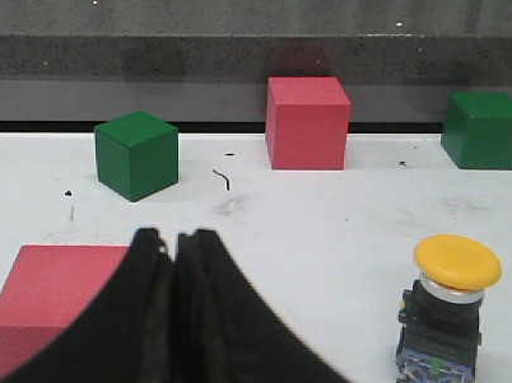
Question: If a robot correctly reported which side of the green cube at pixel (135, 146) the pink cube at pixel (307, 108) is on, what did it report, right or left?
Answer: Right

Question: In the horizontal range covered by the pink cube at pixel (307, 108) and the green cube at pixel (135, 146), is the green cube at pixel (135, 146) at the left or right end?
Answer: Left

